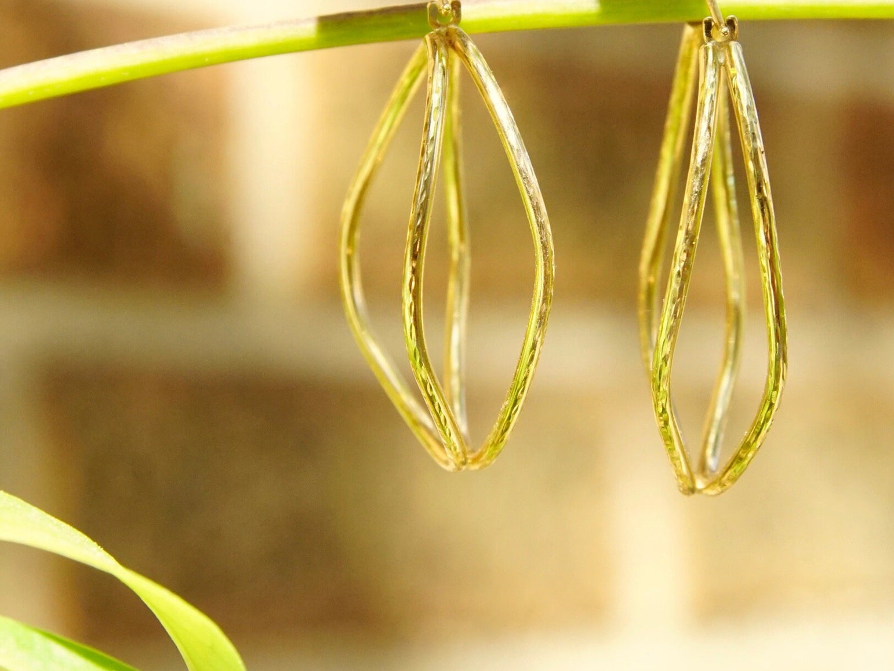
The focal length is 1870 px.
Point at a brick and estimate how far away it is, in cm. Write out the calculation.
Position in the image: (322, 508)
Edge pixels: (60, 472), (606, 549)
Span in pixels = sqrt((606 - 60)**2 + (549 - 472)**2) = 551 px
Actual span ~ 19.5 cm
Depth = focal length * actual span / span in pixels = 1870 * 19.5 / 551 = 66.2 cm
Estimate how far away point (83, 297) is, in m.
0.623
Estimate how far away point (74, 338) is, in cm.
62.3
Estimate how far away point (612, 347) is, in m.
0.732
